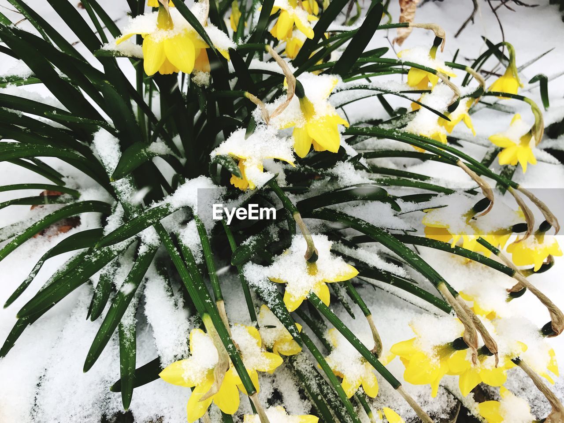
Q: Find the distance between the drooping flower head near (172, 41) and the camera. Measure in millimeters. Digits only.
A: 248
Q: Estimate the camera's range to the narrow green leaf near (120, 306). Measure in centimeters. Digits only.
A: 26.9
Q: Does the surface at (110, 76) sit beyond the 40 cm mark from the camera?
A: no
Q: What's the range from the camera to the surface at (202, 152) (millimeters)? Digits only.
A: 366
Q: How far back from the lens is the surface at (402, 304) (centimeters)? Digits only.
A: 37.7
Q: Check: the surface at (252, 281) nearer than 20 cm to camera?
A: no
